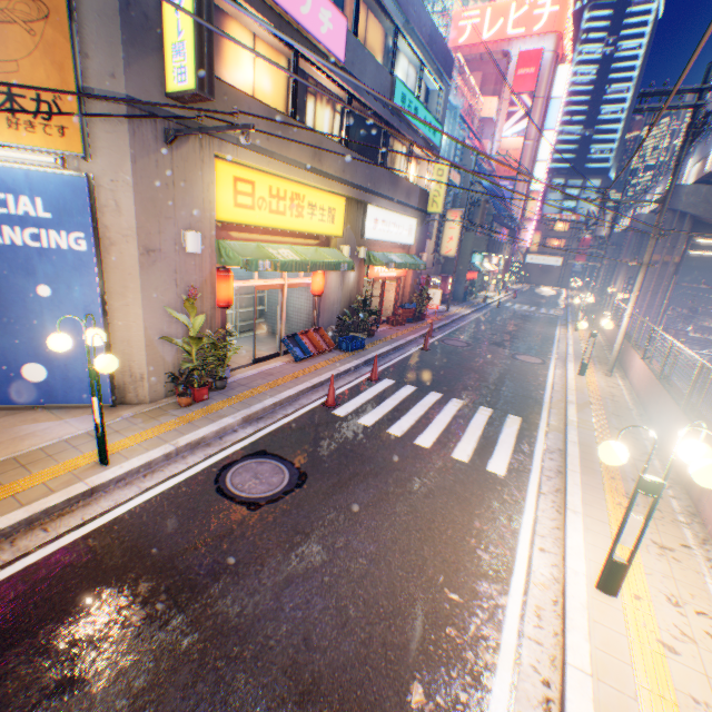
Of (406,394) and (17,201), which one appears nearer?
(17,201)

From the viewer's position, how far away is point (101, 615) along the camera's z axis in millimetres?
3775

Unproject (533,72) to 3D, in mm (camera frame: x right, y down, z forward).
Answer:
(20670, -32981, 41469)

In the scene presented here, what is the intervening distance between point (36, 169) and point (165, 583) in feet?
22.2

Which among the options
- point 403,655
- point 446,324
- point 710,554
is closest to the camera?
point 403,655

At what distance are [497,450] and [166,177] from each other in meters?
8.90

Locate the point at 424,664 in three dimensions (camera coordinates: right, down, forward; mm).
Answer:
(701, 3162, 3646)

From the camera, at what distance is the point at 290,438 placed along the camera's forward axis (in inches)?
294

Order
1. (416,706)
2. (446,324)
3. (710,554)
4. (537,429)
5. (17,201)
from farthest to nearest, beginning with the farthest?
(446,324) > (537,429) > (17,201) > (710,554) > (416,706)

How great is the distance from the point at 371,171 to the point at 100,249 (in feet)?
32.6

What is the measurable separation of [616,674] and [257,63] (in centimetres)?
1273

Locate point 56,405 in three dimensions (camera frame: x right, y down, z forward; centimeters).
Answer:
(-602, 99, 714)

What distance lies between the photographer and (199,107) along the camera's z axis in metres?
7.23

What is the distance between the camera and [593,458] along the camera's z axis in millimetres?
7543

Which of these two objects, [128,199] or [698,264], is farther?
[698,264]

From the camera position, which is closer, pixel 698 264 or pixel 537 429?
pixel 537 429

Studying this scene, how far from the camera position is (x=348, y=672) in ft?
11.5

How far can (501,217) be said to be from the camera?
3052 centimetres

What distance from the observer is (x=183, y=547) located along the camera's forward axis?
4.67 m

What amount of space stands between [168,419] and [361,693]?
19.1 ft

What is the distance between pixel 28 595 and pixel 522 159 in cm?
5467

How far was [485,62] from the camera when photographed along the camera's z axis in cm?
4434

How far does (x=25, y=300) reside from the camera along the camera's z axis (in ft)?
21.2
